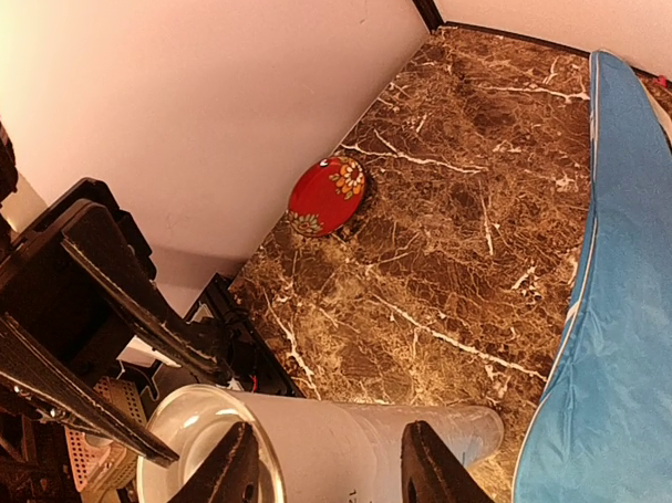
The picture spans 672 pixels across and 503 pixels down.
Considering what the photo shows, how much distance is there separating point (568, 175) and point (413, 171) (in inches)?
9.43

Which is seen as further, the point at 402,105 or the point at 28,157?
the point at 402,105

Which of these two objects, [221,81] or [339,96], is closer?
[221,81]

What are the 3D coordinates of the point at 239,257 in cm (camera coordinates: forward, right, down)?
(74.9, -19.4, 1.1)

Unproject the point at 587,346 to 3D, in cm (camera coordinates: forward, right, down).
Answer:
(34.3, 27.4, 10.4)

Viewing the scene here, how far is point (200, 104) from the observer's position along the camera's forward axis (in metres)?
0.551

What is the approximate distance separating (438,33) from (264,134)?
41.9cm

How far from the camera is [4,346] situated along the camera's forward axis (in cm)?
8.6

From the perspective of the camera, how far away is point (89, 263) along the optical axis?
0.354 ft

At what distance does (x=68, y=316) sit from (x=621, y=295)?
1.547 ft

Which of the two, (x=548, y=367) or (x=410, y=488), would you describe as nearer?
(x=410, y=488)

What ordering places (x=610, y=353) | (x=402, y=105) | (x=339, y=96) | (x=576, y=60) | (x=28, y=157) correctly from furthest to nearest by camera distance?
(x=339, y=96)
(x=402, y=105)
(x=576, y=60)
(x=28, y=157)
(x=610, y=353)

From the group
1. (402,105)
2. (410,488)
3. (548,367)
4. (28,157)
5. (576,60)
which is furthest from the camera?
(402,105)

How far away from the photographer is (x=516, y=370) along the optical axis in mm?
393

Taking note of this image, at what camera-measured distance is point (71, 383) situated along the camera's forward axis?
0.294 feet

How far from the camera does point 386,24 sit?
0.673 m

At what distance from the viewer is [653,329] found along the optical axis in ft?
0.999

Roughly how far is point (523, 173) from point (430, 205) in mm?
145

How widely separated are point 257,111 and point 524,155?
0.438 m

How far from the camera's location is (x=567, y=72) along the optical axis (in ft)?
1.596

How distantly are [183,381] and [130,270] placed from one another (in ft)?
2.177

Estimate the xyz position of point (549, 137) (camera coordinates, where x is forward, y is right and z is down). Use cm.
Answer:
(47.2, 30.9, -16.3)

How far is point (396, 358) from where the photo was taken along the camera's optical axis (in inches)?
18.96
